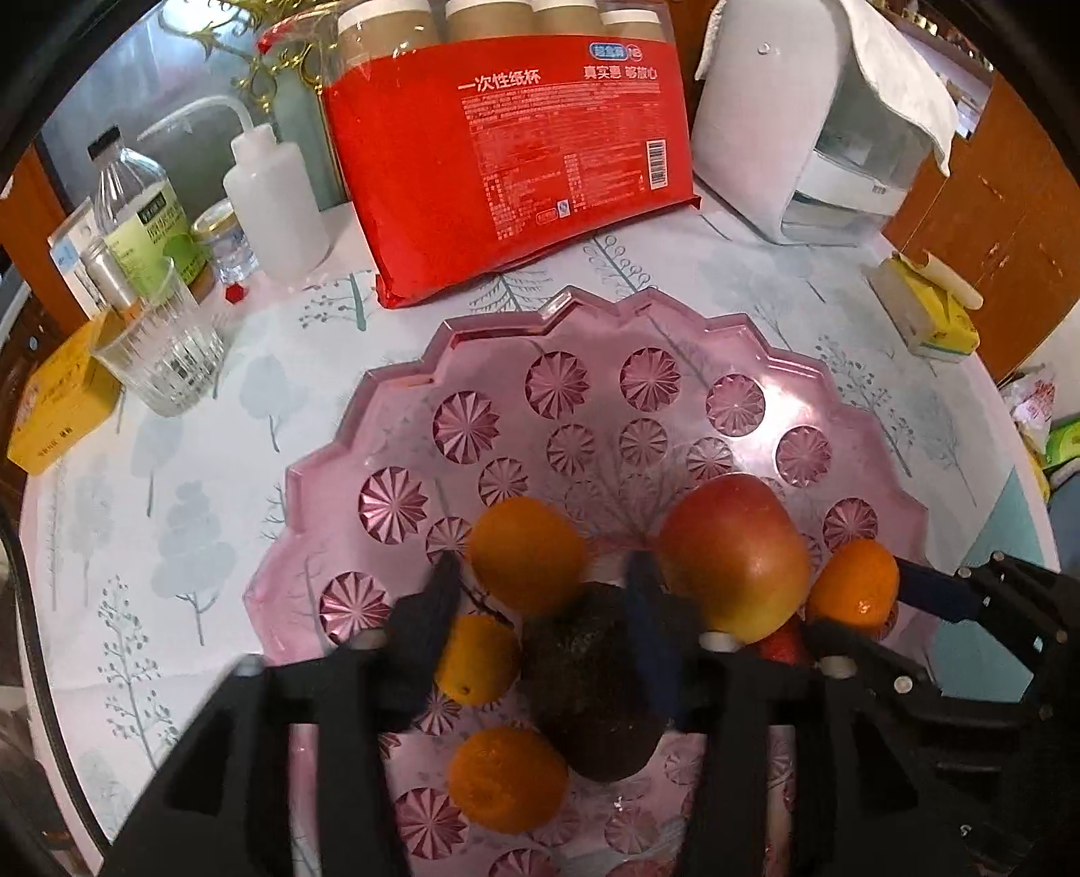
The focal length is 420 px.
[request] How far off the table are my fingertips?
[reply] 5.6 cm
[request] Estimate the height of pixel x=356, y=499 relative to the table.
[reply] 5.2 cm
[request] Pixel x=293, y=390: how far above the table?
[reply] 0.0 cm
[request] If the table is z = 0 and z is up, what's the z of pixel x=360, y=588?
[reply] 4.3 cm
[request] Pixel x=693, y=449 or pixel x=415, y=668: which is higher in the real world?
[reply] pixel x=415, y=668
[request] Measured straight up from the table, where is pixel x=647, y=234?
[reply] 0.0 cm
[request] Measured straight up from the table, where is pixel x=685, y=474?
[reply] 1.7 cm
